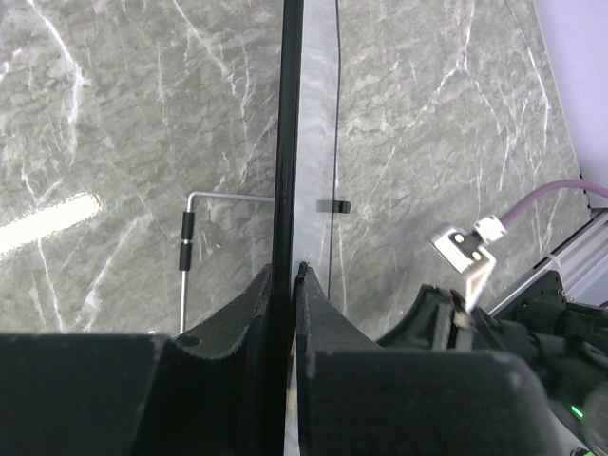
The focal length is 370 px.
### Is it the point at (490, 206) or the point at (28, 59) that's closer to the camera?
The point at (28, 59) sits closer.

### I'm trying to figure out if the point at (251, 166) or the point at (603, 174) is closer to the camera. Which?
The point at (251, 166), it seems.

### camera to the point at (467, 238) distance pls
It's 29.6 cm away.

